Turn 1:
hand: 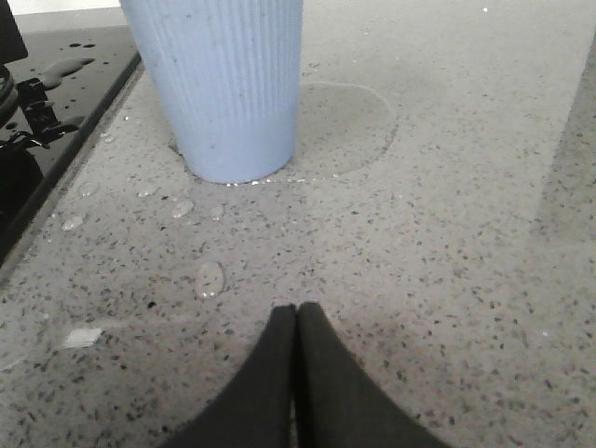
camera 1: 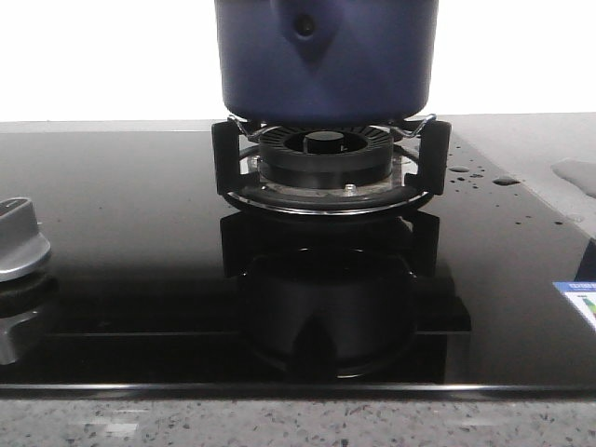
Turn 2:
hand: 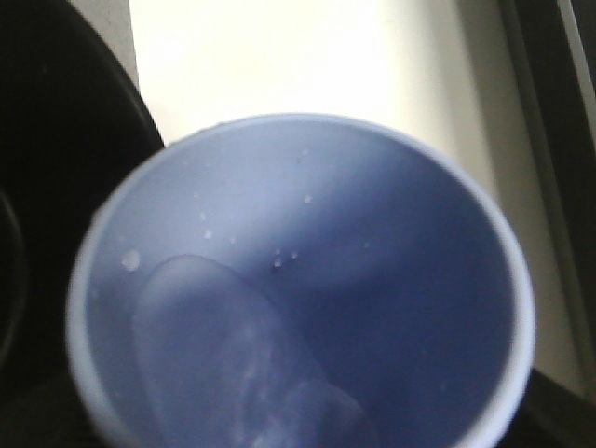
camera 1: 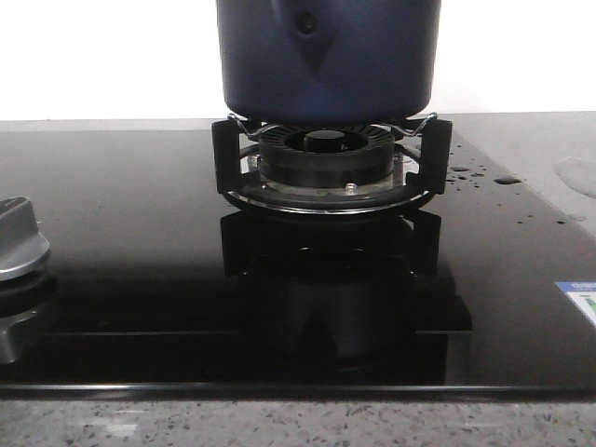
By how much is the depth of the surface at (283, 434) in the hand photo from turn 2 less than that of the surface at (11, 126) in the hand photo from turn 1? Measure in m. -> 0.122 meters.
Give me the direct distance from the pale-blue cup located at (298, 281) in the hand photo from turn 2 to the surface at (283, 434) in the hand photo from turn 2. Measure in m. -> Approximately 0.050 meters.
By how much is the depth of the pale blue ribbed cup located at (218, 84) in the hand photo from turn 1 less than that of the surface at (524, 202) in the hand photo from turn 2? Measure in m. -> 0.142 meters.
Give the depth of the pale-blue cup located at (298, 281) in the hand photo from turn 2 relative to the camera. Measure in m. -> Approximately 0.132 meters.
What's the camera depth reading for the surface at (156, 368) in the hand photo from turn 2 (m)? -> Approximately 0.087 meters.
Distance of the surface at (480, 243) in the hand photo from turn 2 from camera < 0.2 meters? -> Yes.
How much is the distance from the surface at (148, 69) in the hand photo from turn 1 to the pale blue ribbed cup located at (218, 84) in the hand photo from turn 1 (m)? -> Approximately 0.032 meters.
